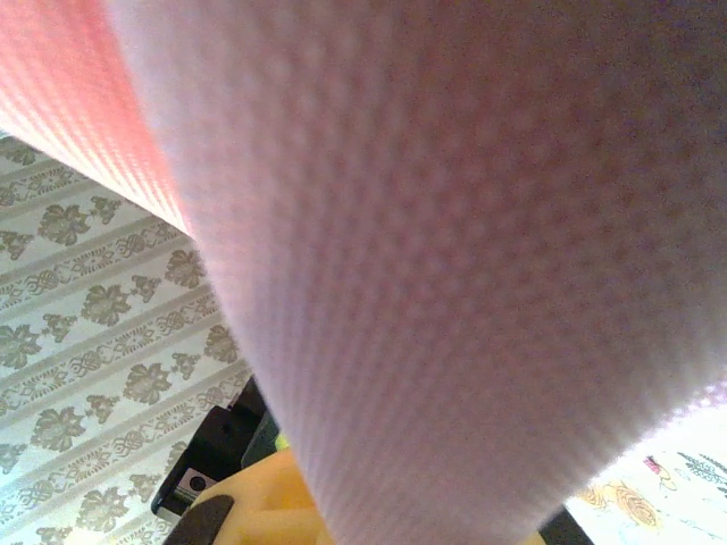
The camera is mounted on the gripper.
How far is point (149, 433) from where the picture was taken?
69.5 centimeters
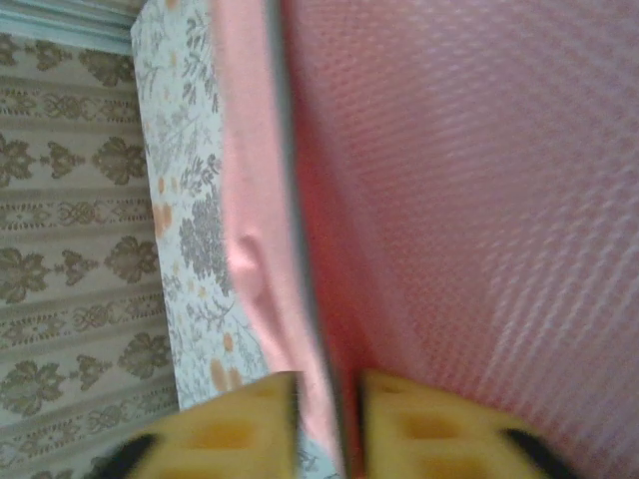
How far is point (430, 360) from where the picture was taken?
8.0 centimeters
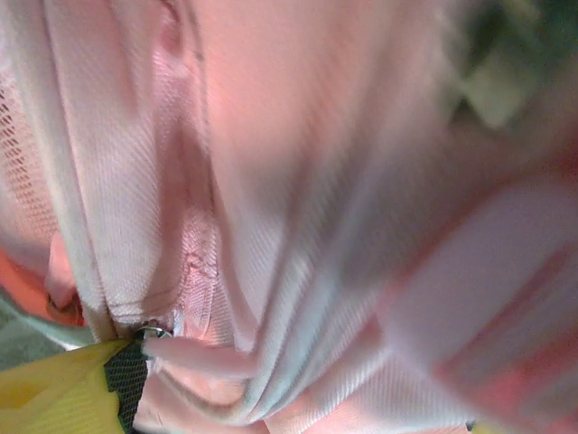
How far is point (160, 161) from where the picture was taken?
8.6 centimeters
